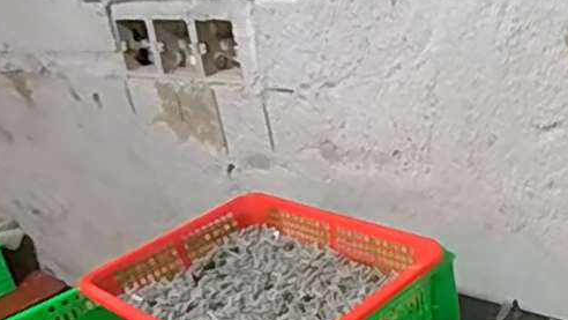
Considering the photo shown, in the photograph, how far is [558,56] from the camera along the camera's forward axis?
23.90 inches

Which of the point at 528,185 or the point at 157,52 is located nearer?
the point at 528,185

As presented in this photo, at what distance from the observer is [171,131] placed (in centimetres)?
106.0

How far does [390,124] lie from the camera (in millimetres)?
774

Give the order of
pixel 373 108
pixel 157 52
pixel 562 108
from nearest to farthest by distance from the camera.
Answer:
pixel 562 108
pixel 373 108
pixel 157 52

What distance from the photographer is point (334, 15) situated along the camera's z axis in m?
0.779

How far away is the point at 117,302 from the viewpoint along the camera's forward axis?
0.675m

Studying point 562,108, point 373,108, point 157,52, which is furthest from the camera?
point 157,52

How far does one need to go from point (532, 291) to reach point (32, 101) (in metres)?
0.971

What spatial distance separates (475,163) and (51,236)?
1038 millimetres

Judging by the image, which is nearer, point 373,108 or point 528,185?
point 528,185

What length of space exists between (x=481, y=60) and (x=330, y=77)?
0.657 feet

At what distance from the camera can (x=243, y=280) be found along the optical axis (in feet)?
2.466

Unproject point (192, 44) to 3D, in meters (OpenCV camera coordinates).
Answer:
(-0.114, -0.148, 0.991)

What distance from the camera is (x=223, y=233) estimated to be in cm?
81.8

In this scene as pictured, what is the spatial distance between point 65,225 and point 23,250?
0.499 ft

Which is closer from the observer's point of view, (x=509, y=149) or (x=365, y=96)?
(x=509, y=149)

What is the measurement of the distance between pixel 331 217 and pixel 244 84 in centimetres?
24.1

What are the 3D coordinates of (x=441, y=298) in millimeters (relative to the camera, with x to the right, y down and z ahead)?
(148, 130, 656)

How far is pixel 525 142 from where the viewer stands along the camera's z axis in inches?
25.92

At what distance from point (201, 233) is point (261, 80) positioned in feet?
0.674

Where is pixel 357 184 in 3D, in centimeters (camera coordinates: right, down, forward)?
(8.7, 2.8, 84.1)

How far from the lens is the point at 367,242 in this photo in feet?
2.369
